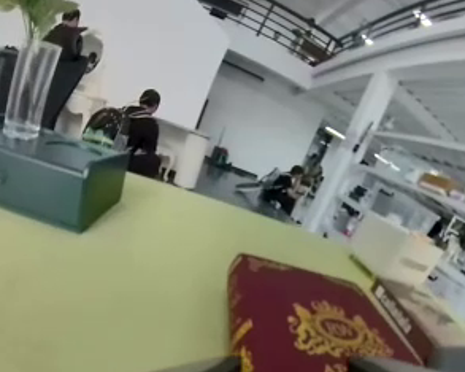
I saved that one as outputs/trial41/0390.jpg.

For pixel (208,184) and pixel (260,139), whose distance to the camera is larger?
pixel (260,139)
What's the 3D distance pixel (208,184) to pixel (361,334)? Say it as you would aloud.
twelve feet
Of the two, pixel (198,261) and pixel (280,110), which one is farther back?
pixel (280,110)
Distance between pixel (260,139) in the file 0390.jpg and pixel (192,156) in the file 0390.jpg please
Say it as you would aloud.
eleven feet
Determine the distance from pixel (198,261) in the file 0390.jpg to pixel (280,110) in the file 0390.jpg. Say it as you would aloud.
twenty feet
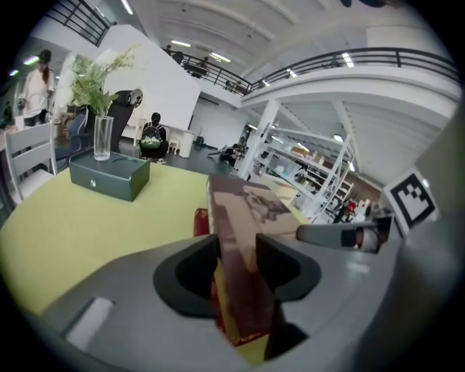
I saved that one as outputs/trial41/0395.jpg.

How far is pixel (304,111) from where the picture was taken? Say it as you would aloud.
nine feet
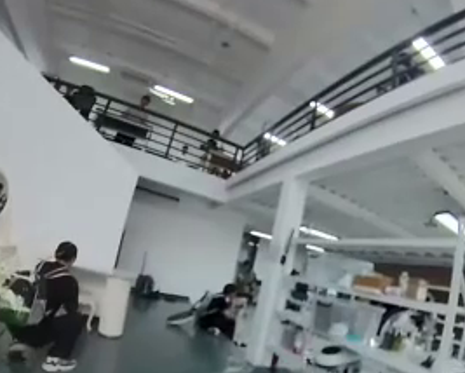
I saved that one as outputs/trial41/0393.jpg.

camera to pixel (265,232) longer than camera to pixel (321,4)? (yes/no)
yes
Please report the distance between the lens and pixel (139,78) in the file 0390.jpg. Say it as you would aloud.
ten feet
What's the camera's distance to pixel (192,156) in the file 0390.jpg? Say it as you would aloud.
ten feet
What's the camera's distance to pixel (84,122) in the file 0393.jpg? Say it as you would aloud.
eleven feet
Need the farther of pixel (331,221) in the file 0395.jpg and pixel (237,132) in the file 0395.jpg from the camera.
pixel (237,132) in the file 0395.jpg
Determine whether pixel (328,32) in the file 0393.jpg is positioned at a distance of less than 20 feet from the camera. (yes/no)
yes
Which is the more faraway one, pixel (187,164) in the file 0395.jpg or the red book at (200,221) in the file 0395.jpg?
pixel (187,164) in the file 0395.jpg
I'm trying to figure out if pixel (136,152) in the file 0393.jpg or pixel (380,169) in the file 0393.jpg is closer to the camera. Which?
pixel (380,169) in the file 0393.jpg
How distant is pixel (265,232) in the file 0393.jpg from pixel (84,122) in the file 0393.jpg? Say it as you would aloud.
seventeen feet
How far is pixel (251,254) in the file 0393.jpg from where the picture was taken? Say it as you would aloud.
twenty-three feet
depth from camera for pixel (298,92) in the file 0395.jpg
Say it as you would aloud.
five feet
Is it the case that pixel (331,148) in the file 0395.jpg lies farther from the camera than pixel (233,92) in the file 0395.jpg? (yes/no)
no
